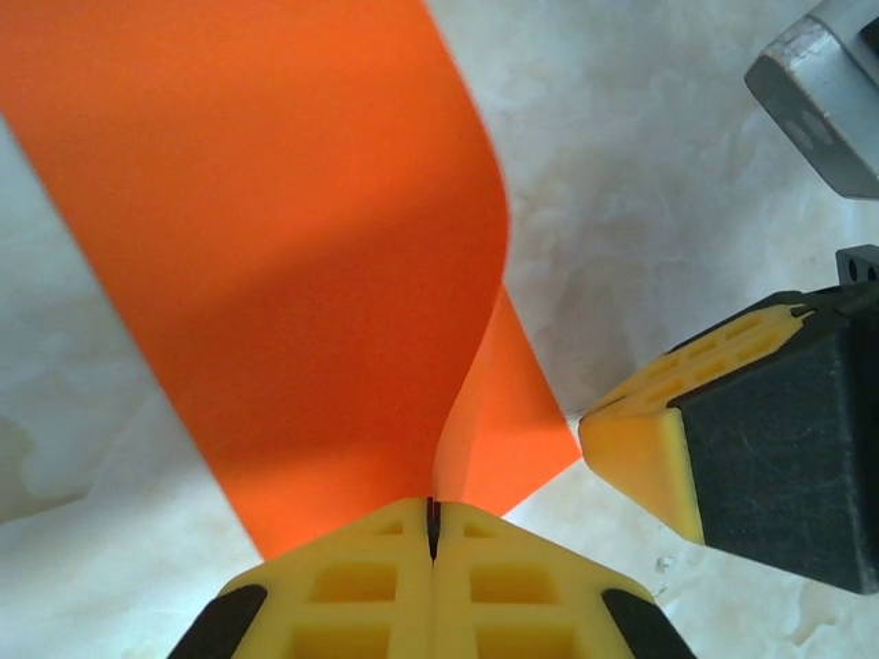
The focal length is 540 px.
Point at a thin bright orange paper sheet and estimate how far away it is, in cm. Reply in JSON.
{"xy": [269, 175], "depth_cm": 14.0}
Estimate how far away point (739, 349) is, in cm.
13.1
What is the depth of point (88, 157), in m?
0.123
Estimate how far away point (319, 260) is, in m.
0.145
